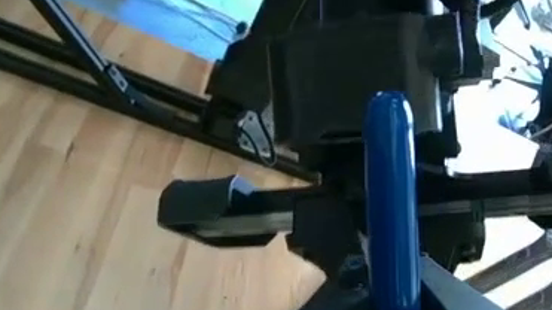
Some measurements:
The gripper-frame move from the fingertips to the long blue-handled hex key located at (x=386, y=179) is 0.3 centimetres left, 2.8 centimetres up and 1.4 centimetres back.
